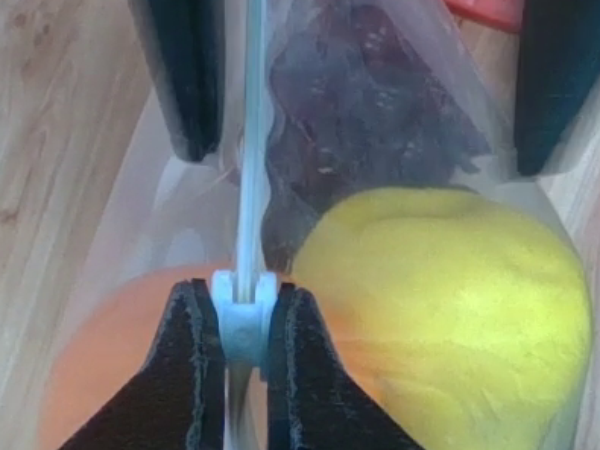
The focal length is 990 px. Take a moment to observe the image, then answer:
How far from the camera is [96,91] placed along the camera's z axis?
38.6 centimetres

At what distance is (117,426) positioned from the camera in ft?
0.31

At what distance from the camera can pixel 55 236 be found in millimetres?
390

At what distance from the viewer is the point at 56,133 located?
0.39m

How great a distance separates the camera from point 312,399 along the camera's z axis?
4.10 inches

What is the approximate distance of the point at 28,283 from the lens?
0.39 m

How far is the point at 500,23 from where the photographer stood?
29.8 cm

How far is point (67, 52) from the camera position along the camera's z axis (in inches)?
15.18
